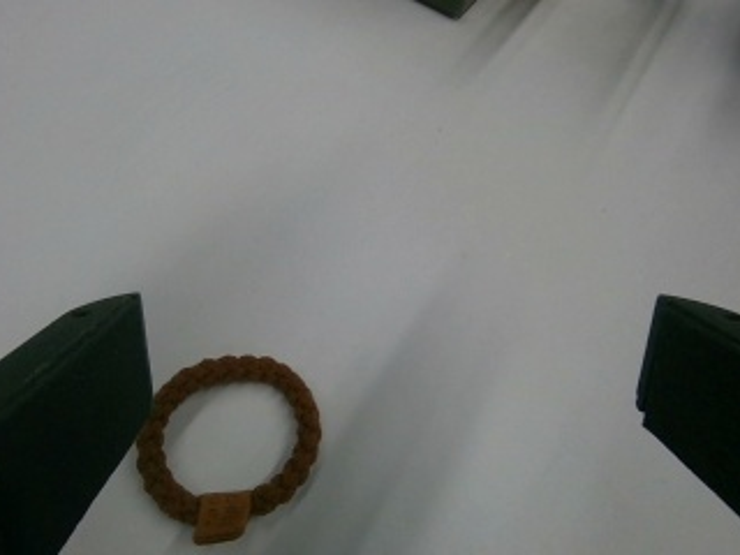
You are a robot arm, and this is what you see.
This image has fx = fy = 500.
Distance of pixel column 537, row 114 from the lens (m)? Maybe 0.253 meters.
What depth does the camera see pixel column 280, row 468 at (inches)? 6.2 inches, roughly.
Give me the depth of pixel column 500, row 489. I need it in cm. About 16.6 centimeters.
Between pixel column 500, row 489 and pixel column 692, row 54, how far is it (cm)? It comes to 27.8 centimeters.
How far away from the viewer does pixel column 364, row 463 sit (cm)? I'd estimate 16.3 centimeters.
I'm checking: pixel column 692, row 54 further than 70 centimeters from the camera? no
